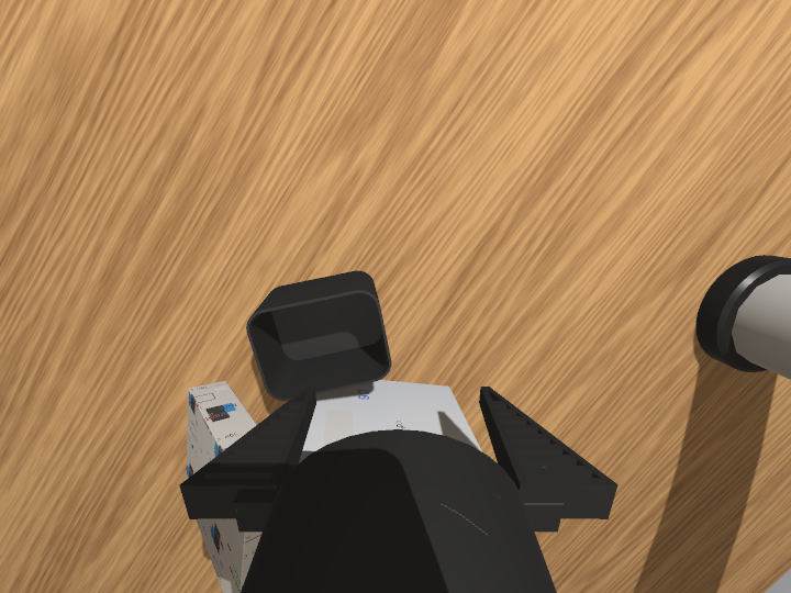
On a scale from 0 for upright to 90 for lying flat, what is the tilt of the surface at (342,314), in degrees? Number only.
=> 90
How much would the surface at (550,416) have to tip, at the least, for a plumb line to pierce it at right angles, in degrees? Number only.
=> 0
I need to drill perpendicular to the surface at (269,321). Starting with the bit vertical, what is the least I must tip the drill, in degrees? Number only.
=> 88
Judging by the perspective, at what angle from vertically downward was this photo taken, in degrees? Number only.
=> 17
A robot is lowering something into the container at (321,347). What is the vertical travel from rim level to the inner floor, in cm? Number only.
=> 4.9
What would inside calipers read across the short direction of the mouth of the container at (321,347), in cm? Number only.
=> 5.2
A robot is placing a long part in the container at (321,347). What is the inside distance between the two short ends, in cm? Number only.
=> 6.9
